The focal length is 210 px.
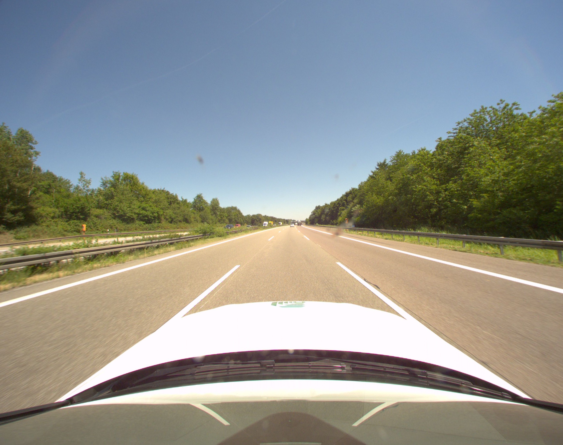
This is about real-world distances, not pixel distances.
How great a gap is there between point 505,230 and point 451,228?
4994 mm

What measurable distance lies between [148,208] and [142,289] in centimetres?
5002

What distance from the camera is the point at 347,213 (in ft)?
184

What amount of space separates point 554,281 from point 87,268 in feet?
45.7

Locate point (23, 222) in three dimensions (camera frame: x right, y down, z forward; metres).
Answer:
(-31.92, 0.17, 25.70)

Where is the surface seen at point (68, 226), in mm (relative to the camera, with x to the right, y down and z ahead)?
(-30922, 768, 30085)

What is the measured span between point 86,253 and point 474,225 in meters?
23.0

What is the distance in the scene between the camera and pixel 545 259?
7.92 metres

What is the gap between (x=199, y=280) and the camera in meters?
5.69

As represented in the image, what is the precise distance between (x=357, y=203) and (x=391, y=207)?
25.4 metres

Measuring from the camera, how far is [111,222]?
38015 mm

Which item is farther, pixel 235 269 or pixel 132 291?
pixel 235 269

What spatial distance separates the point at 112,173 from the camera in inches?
1856

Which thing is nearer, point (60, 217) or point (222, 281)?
point (222, 281)

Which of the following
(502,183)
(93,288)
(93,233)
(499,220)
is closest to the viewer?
(93,288)

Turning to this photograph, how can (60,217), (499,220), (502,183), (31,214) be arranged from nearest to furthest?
1. (499,220)
2. (502,183)
3. (31,214)
4. (60,217)

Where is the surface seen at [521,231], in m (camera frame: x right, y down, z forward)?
(13.73, 0.61, 12.27)

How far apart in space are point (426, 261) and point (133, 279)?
991 cm

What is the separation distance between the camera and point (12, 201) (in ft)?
78.9

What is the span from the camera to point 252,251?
11.9 m

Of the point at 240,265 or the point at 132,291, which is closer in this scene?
the point at 132,291

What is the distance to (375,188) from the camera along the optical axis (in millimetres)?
34482

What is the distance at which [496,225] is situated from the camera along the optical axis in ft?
43.5
